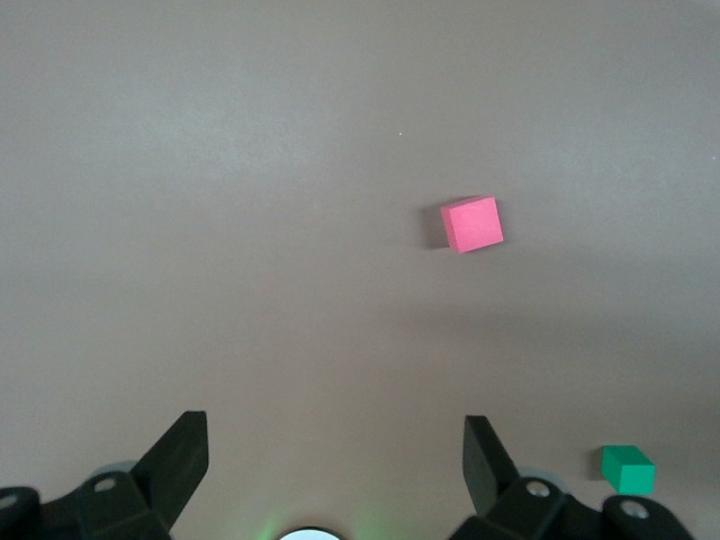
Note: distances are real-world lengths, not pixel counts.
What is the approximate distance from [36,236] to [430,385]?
0.613 m

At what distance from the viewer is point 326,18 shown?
562 mm

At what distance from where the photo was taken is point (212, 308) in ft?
2.101

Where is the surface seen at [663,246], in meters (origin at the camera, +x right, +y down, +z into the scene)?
(0.431, -0.040, 0.622)

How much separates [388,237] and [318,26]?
292 mm

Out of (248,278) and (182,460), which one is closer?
(182,460)

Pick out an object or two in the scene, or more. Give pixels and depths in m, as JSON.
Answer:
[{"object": "red cube", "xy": [471, 223], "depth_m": 0.555}, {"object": "green cube", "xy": [627, 469], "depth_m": 0.634}]

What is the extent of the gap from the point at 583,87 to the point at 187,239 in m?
0.582

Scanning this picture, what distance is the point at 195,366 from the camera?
65.8 cm

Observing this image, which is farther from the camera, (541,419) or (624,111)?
(541,419)

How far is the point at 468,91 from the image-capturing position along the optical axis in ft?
1.903

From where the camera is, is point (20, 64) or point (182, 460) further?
point (20, 64)

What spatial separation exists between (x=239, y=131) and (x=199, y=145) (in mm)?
58

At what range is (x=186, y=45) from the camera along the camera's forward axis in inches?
22.37

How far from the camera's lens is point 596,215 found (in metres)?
0.613

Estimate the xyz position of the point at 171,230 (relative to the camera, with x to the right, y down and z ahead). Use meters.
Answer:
(-0.272, -0.064, 0.617)

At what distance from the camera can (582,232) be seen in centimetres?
61.8

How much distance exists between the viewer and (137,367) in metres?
0.659
